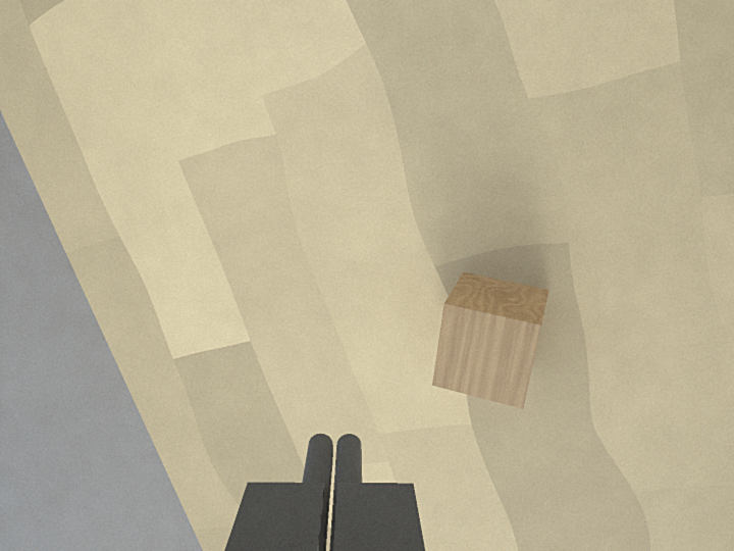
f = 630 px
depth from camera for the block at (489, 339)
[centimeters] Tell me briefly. Roughly 21.1 centimetres.
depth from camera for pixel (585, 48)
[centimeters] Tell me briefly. Roughly 20.1 centimetres.
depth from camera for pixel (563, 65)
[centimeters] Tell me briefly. Roughly 20.5 centimetres.
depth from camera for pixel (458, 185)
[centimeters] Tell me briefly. Roughly 23.0 centimetres.
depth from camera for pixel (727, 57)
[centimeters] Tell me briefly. Roughly 18.9 centimetres.
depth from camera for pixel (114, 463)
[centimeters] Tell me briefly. Roughly 68.3 centimetres.
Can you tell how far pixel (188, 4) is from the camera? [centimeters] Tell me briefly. Roughly 24.1 centimetres.
